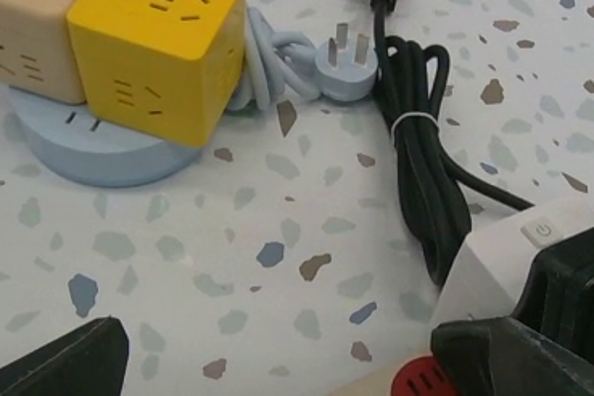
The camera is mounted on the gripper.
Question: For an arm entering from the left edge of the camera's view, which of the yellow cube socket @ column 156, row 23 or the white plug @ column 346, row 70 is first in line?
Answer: the yellow cube socket

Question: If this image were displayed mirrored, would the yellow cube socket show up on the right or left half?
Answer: right

